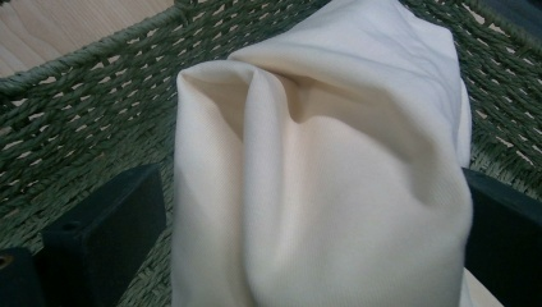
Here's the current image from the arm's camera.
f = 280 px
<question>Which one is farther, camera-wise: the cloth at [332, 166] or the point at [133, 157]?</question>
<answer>The point at [133, 157].</answer>
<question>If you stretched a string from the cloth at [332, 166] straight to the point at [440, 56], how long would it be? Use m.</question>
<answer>About 0.062 meters.</answer>
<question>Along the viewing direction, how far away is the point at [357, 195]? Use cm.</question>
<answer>About 8.0 centimeters.</answer>
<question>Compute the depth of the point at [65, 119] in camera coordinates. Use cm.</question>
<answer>About 13.5 centimeters.</answer>
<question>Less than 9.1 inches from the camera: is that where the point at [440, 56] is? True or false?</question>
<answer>True.</answer>
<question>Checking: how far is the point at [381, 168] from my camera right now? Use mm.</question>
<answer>About 83 millimeters.</answer>
